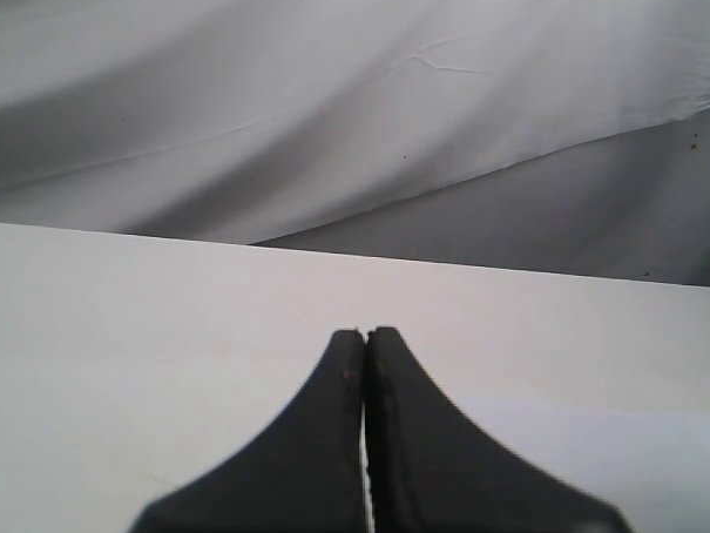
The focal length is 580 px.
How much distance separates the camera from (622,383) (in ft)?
1.761

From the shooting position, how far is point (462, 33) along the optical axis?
956 mm

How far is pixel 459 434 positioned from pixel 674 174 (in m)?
1.151

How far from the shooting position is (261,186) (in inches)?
40.41

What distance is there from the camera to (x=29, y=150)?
3.186 feet

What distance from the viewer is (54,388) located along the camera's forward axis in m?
0.453

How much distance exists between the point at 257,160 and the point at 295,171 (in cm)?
6.8

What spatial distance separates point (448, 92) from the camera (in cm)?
99.4

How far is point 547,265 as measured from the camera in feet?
3.742

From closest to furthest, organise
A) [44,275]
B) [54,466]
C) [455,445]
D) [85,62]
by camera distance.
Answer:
[455,445] < [54,466] < [44,275] < [85,62]

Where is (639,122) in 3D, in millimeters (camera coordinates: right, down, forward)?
(508, -257, 1027)

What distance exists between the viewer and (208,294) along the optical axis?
2.005ft

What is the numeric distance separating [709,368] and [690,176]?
0.604 m

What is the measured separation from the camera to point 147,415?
0.435 meters

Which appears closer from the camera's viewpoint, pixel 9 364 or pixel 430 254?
pixel 9 364

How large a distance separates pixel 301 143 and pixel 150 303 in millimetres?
498

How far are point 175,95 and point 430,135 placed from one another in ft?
1.438

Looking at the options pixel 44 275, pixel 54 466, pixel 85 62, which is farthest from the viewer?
pixel 85 62

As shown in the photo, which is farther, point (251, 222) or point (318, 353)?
point (251, 222)

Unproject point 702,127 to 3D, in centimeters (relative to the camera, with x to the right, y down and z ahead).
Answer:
(61.6, -24.7, 101.9)

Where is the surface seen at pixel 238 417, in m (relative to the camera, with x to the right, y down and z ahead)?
(-0.087, 0.113, 0.441)

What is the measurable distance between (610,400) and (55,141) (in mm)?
911

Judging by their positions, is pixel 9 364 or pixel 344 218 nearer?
pixel 9 364
